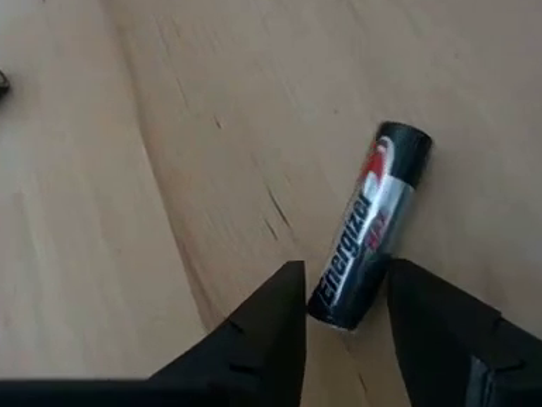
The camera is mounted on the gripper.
What depth would a depth sensor at the camera report for the point at (497, 231) in cm?
10.4 centimeters

How far apart are the point at (497, 231) and the black-and-silver battery at pixel (366, 227) in real space, point to point in cm?
3.2 centimeters

please estimate depth for the black-and-silver battery at pixel (366, 227)
(Unit: cm)
10.4 centimeters

What's the z-distance of the point at (218, 51) from the camera in cm?
14.0 centimeters

Can you tell how far the point at (351, 396) is from the camera in cm?
10.8 centimeters

Can you tell how far the point at (510, 317) is from the camera in cm?
10.0 centimeters

What depth would a depth sensor at the camera report for the point at (462, 35) in cm?
11.7 centimeters

In this image, is the point at (337, 31) over 6.1 centimeters away from the camera?
yes

